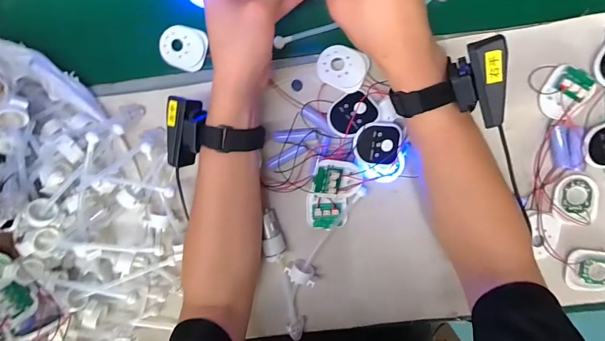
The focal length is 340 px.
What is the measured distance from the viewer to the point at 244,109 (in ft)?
1.057

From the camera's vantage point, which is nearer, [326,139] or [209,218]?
[209,218]

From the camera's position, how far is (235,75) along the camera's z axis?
0.993 ft

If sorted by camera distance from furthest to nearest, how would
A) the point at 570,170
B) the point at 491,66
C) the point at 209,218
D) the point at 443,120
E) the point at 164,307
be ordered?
1. the point at 164,307
2. the point at 570,170
3. the point at 209,218
4. the point at 443,120
5. the point at 491,66

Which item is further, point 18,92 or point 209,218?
point 18,92

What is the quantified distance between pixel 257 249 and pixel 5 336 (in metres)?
0.300

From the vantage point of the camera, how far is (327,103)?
1.287 feet

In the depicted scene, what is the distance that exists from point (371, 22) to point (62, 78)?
1.138ft

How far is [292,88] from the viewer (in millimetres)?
403

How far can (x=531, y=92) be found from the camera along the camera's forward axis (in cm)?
38.8

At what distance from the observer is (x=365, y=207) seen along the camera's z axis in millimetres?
418

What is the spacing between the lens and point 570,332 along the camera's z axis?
28.9 cm

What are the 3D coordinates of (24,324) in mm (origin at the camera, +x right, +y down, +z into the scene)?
(-324, 180, 393)

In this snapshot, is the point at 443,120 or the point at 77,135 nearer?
the point at 443,120

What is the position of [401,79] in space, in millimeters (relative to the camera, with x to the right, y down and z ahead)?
(86, -79, 294)

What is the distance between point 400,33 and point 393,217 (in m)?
0.224

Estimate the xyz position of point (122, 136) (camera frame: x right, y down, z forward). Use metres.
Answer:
(-0.218, -0.042, 0.407)

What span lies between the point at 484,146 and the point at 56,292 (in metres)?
0.496

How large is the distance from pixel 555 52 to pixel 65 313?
63.2cm

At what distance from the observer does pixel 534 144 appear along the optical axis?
1.292 feet

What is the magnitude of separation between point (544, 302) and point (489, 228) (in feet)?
0.256

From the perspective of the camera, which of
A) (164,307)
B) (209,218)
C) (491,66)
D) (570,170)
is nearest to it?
(491,66)

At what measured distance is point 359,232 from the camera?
1.391 ft
